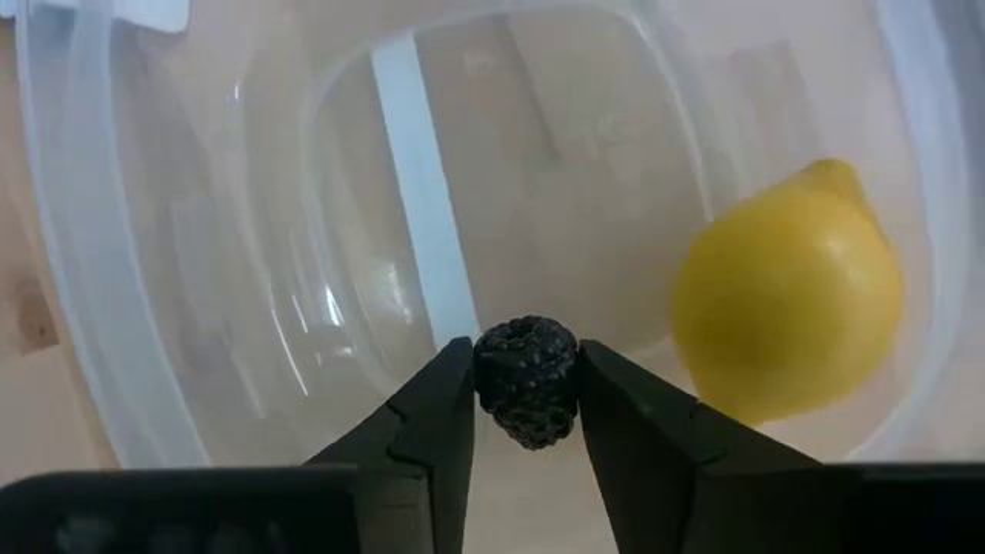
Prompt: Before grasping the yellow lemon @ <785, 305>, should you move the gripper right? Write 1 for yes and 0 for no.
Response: 1

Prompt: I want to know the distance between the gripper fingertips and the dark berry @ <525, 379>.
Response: 1.5 centimetres

